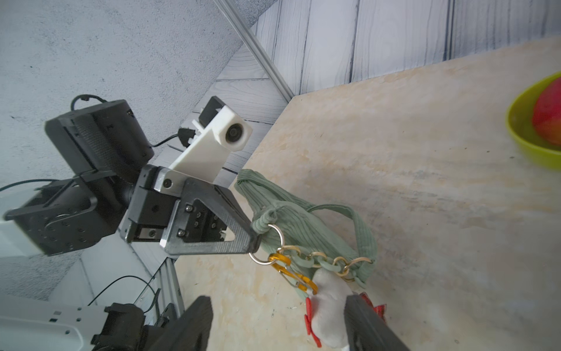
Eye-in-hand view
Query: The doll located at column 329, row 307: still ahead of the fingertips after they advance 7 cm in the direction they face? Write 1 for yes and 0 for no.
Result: 0
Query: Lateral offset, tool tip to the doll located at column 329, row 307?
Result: right: 37 mm
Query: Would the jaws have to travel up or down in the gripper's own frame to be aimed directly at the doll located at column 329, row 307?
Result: down
